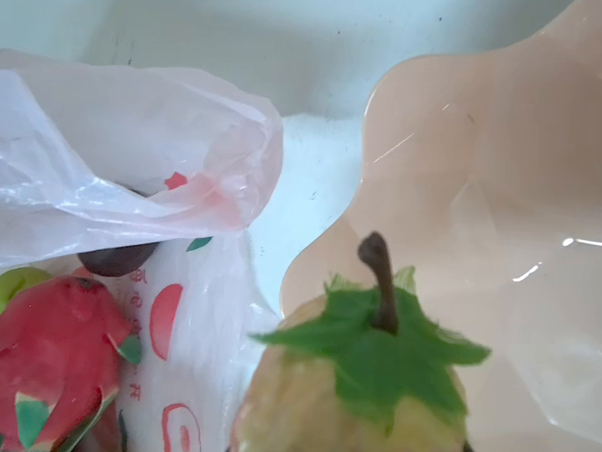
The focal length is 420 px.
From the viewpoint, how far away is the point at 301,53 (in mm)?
270

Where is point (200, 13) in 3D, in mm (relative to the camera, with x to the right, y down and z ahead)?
(-74, -152, 327)

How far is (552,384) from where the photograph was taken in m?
0.185

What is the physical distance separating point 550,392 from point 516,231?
0.070 meters

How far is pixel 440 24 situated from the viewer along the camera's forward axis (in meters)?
0.217

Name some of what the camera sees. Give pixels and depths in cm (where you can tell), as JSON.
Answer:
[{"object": "dragon fruit", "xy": [51, 359], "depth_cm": 31.7}, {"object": "large strawberry", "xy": [350, 428]}]

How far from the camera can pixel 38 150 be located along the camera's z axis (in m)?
0.172

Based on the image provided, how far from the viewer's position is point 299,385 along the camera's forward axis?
75 mm

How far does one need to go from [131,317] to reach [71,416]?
0.249 ft

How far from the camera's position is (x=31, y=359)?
0.312 metres

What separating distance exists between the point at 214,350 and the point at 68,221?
0.155 m

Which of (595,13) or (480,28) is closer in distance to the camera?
(595,13)

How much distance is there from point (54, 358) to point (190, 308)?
9.6cm

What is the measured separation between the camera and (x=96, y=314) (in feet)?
1.120

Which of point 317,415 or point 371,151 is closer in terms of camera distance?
point 317,415

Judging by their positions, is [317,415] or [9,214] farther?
[9,214]

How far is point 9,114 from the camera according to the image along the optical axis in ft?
0.566

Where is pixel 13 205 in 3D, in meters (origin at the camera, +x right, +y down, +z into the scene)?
(-0.116, -0.008, 0.184)
